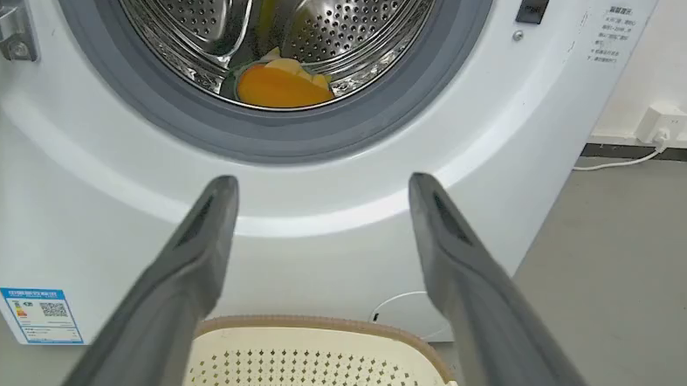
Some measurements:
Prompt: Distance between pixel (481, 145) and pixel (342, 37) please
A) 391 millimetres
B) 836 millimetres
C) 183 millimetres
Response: A

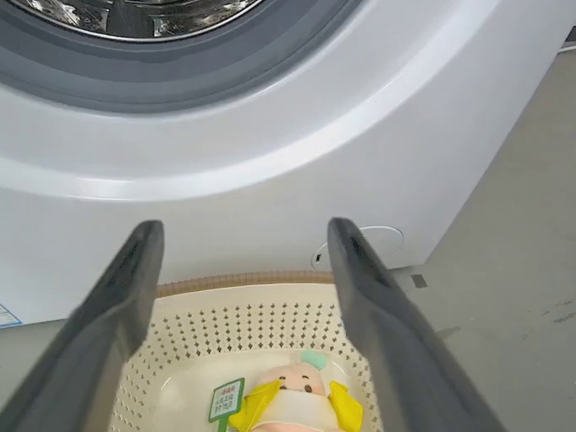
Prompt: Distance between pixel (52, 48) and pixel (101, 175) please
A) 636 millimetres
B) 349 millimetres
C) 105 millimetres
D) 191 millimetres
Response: C

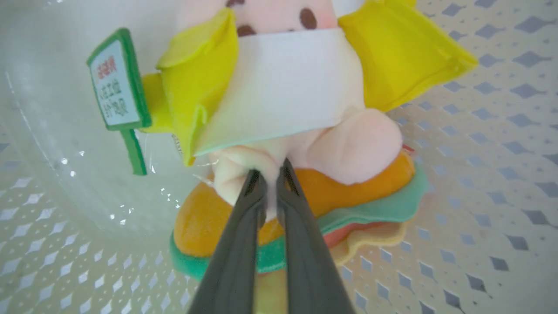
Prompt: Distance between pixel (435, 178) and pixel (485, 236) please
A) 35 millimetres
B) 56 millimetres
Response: A

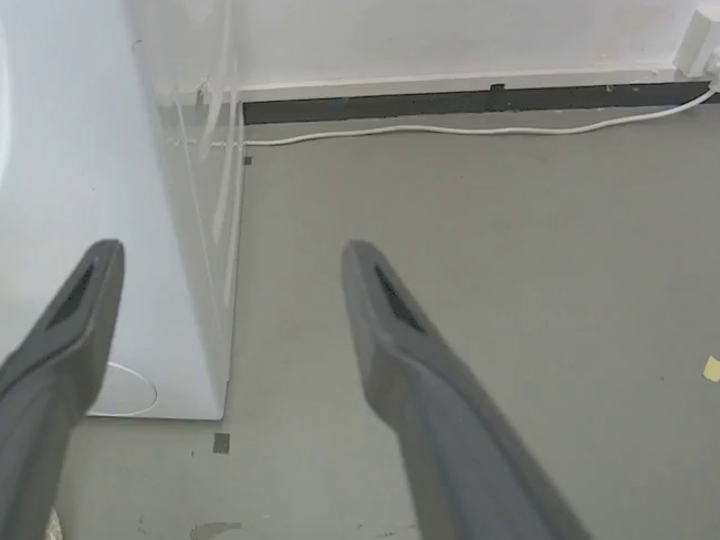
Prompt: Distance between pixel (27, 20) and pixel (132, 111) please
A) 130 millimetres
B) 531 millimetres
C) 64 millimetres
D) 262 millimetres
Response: C

